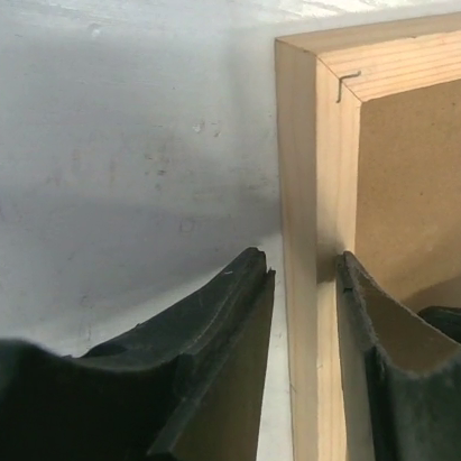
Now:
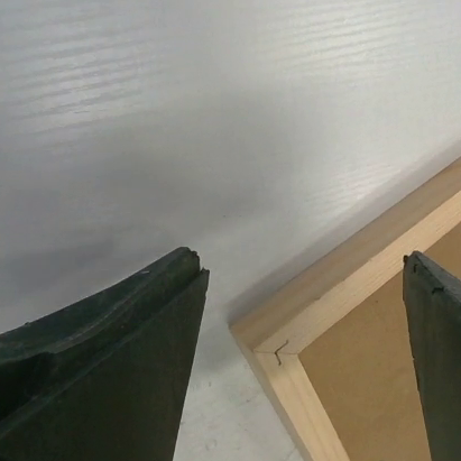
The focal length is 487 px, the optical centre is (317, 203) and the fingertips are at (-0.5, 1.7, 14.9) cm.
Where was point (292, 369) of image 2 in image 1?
[348, 119]
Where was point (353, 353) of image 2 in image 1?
[402, 159]
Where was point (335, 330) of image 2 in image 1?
[408, 103]
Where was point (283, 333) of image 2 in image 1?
[360, 56]
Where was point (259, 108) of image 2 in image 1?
out of view
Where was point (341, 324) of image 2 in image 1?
[416, 99]
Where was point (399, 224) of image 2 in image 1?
out of view
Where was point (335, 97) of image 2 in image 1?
out of view
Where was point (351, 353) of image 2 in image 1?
[400, 158]
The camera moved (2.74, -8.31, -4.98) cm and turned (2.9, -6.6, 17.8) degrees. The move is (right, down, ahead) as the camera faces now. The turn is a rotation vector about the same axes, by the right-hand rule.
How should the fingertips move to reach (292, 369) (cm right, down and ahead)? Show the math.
In image 1: (348, 119)
Lens distortion: small
Corrected for the turn = (348, 119) rotated by (-2.9, 6.6, -17.8) degrees = (380, 129)
Disparity in y = 129 − 369 = -240 px
Pixels from centre = 129 − 203 = -74 px
Depth = (focal length × move down − pixels from centre × move ahead) / disparity = (487 × (-8.31) − (-74) × (-4.98)) / (-240) = (-4046.97 − 368.52) / (-240) = -4415.49 / (-240) = 18.4 cm
Right of the camera = (x − centre x) × depth / focal length = (292 − 317) × 18.4 / 487 = -0.9 cm
Down from the camera = (y − centre y) × depth / focal length = (369 − 203) × 18.4 / 487 = 6.3 cm
Offset = (right, down, depth) − fingertips = (-0.9, 6.3, 18.4) − (-0.5, 1.7, 14.9) = (-0.4, 4.6, 3.5) cm
If I closed now, would that point be between the fingertips? no
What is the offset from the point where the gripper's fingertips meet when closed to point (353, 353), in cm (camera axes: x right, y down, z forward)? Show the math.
In image 1: (402, 159)
Lens distortion: small
Corrected for the turn = (402, 159) rotated by (-2.9, 6.6, -17.8) degrees = (446, 149)
Disparity in y = 149 − 353 = -204 px
Pixels from centre = 149 − 203 = -54 px
Depth = (focal length × move down − pixels from centre × move ahead) / disparity = (487 × (-8.31) − (-54) × (-4.98)) / (-204) = (-4046.97 − 268.92) / (-204) = -4315.89 / (-204) = 21.2 cm
Right of the camera = (x − centre x) × depth / focal length = (353 − 317) × 21.2 / 487 = 1.6 cm
Down from the camera = (y − centre y) × depth / focal length = (353 − 203) × 21.2 / 487 = 6.5 cm
Offset = (right, down, depth) − fingertips = (1.6, 6.5, 21.2) − (-0.5, 1.7, 14.9) = (2.1, 4.8, 6.3) cm
If I closed now, would that point be between the fingertips? no
